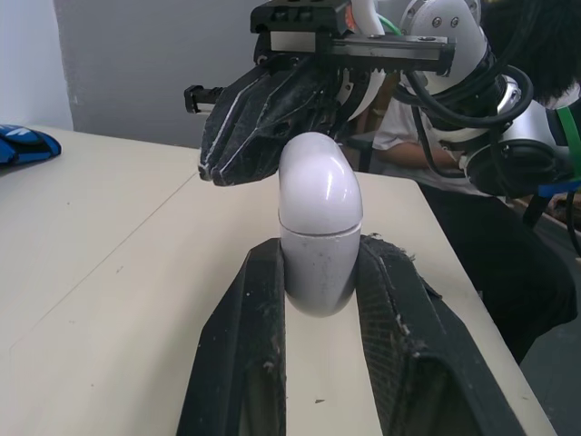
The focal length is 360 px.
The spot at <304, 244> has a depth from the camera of 8.1 centimeters.
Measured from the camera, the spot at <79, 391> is 21.7 centimeters away.
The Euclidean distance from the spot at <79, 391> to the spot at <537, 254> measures 99.0 centimeters.
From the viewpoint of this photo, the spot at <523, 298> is 82.8 centimeters away.
